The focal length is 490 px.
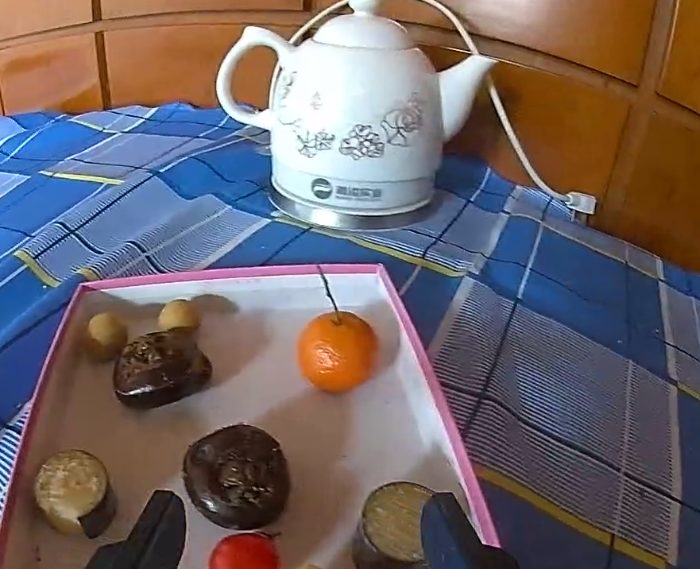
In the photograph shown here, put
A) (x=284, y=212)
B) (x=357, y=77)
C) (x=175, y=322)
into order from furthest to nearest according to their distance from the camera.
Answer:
1. (x=284, y=212)
2. (x=357, y=77)
3. (x=175, y=322)

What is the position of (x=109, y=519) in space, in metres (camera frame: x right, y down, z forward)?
(-0.100, 0.095, 0.168)

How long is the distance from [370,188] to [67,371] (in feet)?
0.857

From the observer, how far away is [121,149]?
554 mm

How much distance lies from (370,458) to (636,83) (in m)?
0.462

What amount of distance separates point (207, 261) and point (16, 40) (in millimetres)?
825

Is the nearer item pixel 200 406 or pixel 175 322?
pixel 200 406

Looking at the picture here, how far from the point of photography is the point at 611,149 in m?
0.463

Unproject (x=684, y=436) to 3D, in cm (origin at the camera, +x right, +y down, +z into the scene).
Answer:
(22.4, 8.7, 25.6)

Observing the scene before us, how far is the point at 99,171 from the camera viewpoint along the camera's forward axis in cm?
49.2

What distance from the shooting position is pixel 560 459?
0.229m

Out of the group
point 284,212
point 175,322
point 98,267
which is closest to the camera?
point 175,322

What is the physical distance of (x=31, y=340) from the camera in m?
0.236

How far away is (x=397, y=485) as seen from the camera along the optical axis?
0.174 meters

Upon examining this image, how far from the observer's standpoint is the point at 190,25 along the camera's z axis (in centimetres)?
59.8

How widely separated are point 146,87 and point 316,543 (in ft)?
2.382

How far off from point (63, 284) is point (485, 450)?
272 mm

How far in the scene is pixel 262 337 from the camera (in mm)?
278

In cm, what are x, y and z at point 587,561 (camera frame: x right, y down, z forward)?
(11.5, 12.1, 18.0)

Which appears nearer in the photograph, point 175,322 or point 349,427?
point 349,427

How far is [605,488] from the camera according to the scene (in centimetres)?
21.6

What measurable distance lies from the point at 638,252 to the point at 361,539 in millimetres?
444
